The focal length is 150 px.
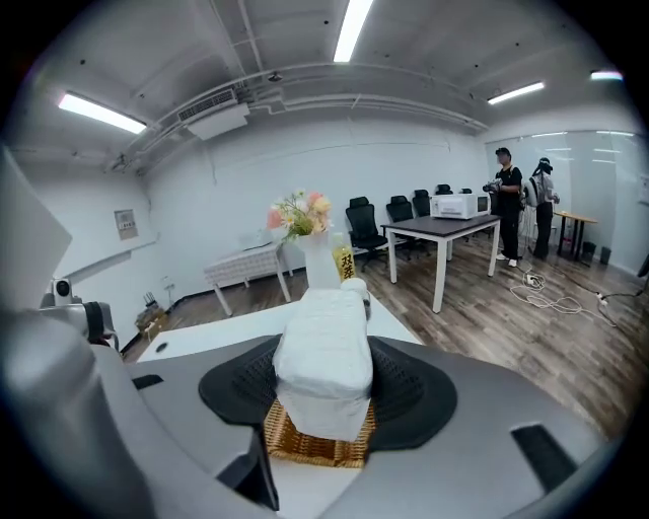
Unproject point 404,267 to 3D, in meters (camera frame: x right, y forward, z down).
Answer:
(1.151, 2.097, 0.094)

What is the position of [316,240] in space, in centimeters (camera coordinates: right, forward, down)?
(-2.0, 34.4, -4.5)

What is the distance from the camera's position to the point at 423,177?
254.4 centimetres

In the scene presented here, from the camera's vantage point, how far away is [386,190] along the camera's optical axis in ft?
8.354

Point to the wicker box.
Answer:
(315, 442)

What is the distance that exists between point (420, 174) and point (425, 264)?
1882mm

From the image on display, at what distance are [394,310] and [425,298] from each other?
1.206ft

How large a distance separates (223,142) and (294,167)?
140.0 cm

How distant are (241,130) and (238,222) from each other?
1.648 metres

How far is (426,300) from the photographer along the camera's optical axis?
1.350 metres

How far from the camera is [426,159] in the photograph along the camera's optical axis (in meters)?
2.448

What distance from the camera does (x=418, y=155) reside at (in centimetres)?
241.4

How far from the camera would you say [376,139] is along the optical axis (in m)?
2.267

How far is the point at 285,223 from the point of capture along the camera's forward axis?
281mm

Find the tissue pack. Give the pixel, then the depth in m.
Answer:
(325, 360), 0.071 m

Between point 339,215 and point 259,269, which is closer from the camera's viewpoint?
point 259,269

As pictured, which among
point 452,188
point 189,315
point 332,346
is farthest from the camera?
point 452,188

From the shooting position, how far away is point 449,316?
1065 mm

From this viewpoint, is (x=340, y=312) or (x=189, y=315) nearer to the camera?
(x=340, y=312)
